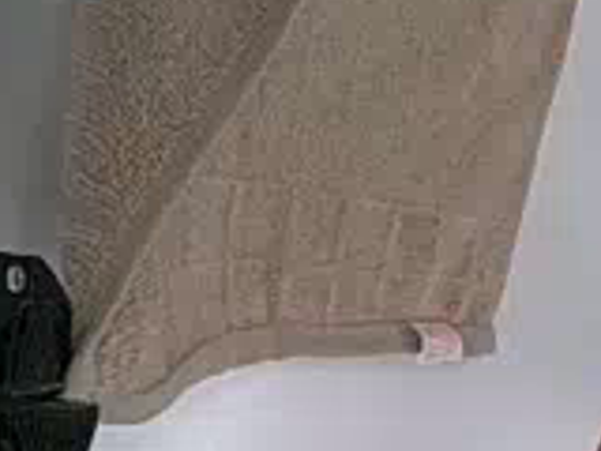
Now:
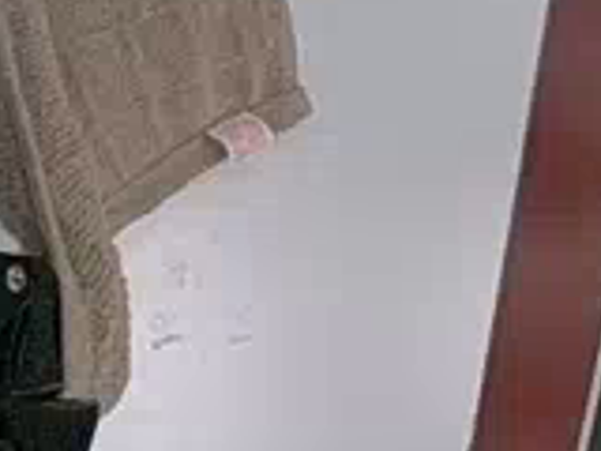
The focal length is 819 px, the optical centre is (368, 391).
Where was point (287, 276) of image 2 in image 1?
out of view
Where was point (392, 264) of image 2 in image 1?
out of view
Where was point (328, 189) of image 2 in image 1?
[412, 433]
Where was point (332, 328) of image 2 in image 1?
out of view
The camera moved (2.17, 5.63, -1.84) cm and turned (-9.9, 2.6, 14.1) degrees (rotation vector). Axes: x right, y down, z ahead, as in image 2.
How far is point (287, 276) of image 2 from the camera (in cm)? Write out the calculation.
In image 1: out of view, so can't triangulate
Estimated depth ≈ 44.8 cm
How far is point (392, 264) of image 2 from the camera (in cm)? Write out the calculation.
In image 1: out of view, so can't triangulate
Estimated depth ≈ 52.2 cm
